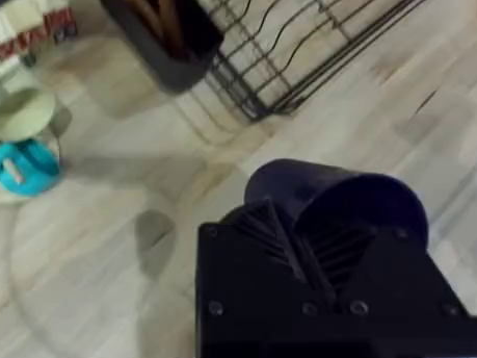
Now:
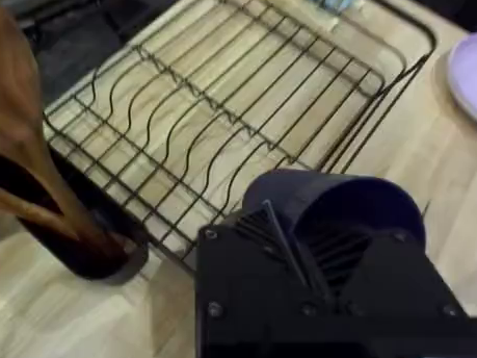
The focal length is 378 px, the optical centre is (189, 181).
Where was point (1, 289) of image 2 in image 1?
[82, 77]
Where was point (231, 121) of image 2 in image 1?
out of view
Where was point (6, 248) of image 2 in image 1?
[87, 45]
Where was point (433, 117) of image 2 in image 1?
[470, 15]
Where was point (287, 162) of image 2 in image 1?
[330, 26]
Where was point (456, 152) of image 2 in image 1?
out of view
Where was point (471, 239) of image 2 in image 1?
[460, 125]
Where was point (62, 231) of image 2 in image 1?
[156, 25]
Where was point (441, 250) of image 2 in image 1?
[433, 127]
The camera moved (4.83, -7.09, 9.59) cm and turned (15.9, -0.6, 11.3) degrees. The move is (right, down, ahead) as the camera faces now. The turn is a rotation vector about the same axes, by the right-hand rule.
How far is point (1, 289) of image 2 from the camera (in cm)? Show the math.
Match in image 1: (82, 77)
Lens distortion: small
Corrected for the turn = (82, 77) rotated by (-15.9, 0.6, -11.3) degrees = (82, 206)
Shift in y = 206 - 289 = -83 px
Pixels from centre = 206 - 181 = 25 px
Depth = (focal length * move down - pixels from centre * move ahead) / shift = (378 * (-7.09) - 25 * 9.59) / (-83) = (-2680.02 - 239.75) / (-83) = -2919.77 / (-83) = 35.2 cm
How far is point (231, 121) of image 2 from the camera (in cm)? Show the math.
Match in image 1: out of view, so can't triangulate
Depth by eye ~ 46.5 cm
